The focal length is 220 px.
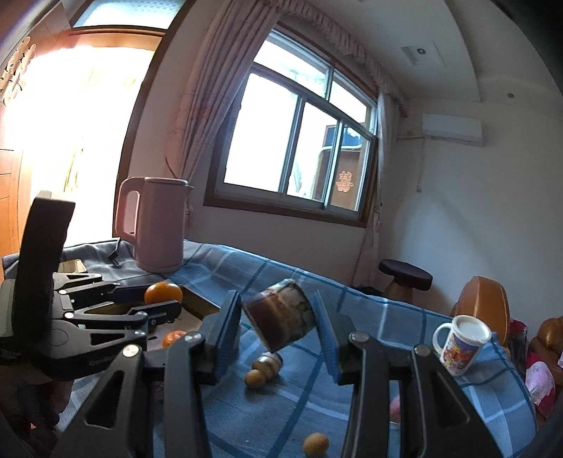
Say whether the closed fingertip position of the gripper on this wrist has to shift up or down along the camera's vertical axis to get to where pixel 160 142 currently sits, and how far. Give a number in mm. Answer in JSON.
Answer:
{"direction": "up", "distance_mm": 582}

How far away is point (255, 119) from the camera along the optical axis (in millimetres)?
1362

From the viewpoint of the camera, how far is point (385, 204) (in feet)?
8.12

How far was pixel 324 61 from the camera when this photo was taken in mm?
1434

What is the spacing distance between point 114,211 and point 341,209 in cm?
199.7

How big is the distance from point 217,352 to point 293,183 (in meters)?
1.76

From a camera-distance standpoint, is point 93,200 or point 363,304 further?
point 93,200

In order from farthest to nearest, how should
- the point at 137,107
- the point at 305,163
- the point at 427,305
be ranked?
the point at 427,305 > the point at 305,163 > the point at 137,107

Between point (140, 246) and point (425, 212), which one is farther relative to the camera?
point (425, 212)

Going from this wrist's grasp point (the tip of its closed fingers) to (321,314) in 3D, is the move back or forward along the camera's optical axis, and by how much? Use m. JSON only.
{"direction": "back", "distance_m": 0.032}

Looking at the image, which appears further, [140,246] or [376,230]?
[376,230]

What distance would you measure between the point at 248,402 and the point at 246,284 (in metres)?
0.30

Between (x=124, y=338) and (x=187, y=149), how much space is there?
111.8 cm

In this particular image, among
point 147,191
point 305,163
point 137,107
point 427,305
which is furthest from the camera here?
point 427,305

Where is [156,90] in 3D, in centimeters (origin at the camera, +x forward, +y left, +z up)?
(84.2, 66.0, 83.6)

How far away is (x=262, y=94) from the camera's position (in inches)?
51.81

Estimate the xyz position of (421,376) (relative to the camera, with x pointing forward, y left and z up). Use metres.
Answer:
(0.050, -0.050, -0.046)

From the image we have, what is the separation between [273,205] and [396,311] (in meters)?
1.26

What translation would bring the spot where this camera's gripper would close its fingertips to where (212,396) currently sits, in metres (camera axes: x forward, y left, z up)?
(0.067, 0.074, -0.145)

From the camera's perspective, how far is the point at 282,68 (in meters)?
1.34

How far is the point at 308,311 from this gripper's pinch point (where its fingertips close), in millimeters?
29

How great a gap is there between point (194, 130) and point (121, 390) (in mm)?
1204

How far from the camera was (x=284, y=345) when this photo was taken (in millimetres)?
103

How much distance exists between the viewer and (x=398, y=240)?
233.4cm

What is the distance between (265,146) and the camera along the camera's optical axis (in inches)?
58.65

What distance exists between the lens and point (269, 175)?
158.7 cm

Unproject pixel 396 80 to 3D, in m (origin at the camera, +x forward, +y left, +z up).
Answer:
(1.743, -1.470, 1.944)
